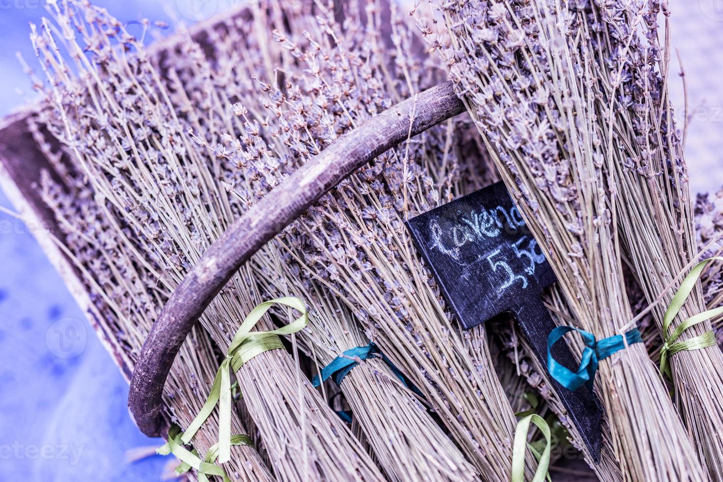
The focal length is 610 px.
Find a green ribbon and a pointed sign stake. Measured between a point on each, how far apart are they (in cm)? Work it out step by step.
Green ribbon: pixel (235, 361), depth ≈ 40.9 cm
Pointed sign stake: pixel (499, 282), depth ≈ 41.4 cm
Gap across the image ≈ 18.5 cm
Depth gap = 41.4 - 40.9 = 0.5 cm
Total distance = sqrt(gap across the image^2 + depth gap^2) = sqrt(18.5^2 + 0.5^2) = 18.5 cm
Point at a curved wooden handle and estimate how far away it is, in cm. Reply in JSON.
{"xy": [267, 229], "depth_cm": 36.6}
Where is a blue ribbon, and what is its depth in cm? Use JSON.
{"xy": [350, 362], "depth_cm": 40.8}
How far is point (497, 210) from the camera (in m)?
0.437
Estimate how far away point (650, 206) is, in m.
0.414
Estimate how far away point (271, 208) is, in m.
0.367
